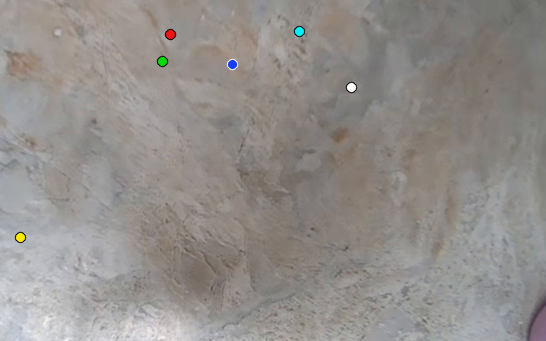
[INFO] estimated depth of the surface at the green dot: 11.7 centimetres.
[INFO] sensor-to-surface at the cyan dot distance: 12.8 centimetres.
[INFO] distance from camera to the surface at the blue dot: 12.3 centimetres.
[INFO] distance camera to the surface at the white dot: 13.5 centimetres.
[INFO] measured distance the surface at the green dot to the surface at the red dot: 0.7 centimetres.
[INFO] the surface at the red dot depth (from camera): 11.7 centimetres.
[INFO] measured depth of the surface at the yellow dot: 11.0 centimetres.
